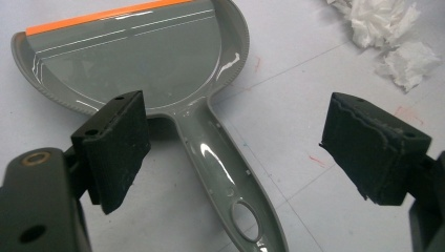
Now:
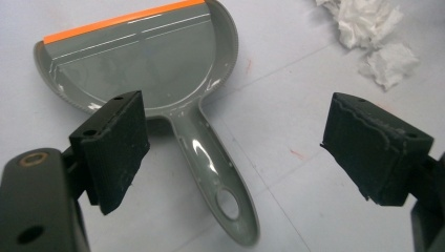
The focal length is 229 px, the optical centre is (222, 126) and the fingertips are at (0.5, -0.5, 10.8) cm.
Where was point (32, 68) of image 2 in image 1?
[9, 62]
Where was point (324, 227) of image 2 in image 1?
[355, 246]
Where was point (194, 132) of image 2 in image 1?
[201, 133]
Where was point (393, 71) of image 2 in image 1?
[413, 71]
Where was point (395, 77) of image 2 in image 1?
[415, 77]
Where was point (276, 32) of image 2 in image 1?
[285, 30]
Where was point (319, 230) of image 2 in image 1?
[349, 250]
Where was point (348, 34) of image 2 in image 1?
[363, 32]
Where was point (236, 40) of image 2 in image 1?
[247, 36]
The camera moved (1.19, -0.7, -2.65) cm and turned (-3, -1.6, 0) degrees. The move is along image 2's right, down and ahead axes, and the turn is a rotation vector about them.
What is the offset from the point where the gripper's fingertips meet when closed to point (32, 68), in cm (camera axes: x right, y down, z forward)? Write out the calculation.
Match in image 1: (9, 62)
Lens distortion: small
Without the rotation = (9, 62) rotated by (3, 1.6, 0) degrees = (17, 51)
Disparity in y = 51 - 68 = -17 px
Pixels from centre = 51 - 126 = -75 px
Depth = (focal length * move down - pixels from centre * move ahead) / disparity = (229 * (-0.7) - (-75) * (-2.65)) / (-17) = (-160.3 - 198.75) / (-17) = -359.05 / (-17) = 21.1 cm
Right of the camera ≈ -17.8 cm
Down from the camera ≈ -5.4 cm
From the fingertips = (right, down, depth) - fingertips = (-17.8, -5.4, 21.1) - (0.5, -0.5, 10.8) = (-18.3, -4.9, 10.3) cm
Between the fingers? no
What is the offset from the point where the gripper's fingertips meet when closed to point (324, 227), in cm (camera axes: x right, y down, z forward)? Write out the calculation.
Match in image 1: (355, 246)
Lens distortion: small
Without the rotation = (355, 246) rotated by (3, 1.6, 0) degrees = (360, 233)
Disparity in x = 360 - 324 = 36 px
Pixels from centre = 360 - 222 = 138 px
Depth = (focal length * move right - pixels from centre * move ahead) / disparity = (229 * 1.19 - 138 * (-2.65)) / 36 = (272.51 - (-365.7)) / 36 = 638.21 / 36 = 17.7 cm
Right of the camera ≈ 8.0 cm
Down from the camera ≈ 8.0 cm
From the fingertips = (right, down, depth) - fingertips = (8.0, 8.0, 17.7) - (0.5, -0.5, 10.8) = (7.5, 8.5, 6.9) cm
Between the fingers? no
